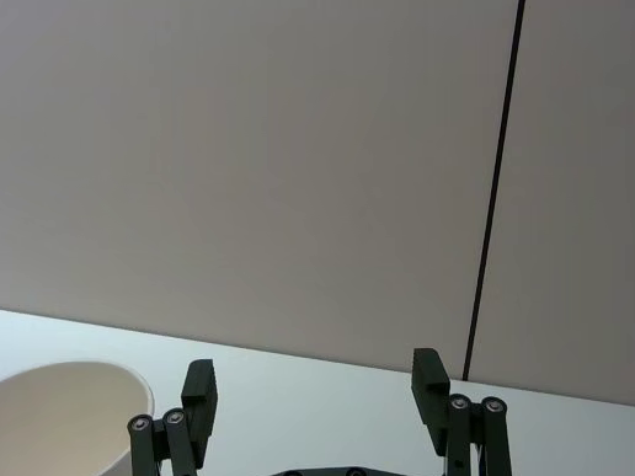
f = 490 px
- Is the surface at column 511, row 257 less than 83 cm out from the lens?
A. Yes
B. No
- A
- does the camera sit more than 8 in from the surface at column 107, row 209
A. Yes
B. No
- A
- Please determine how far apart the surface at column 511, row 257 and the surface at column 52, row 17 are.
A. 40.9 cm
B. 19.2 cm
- A
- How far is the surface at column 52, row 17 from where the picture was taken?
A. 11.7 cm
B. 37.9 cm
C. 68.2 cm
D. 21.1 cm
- B
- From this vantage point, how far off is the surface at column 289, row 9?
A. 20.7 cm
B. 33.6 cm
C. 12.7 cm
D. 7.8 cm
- B
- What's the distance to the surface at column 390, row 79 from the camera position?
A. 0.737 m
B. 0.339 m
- B
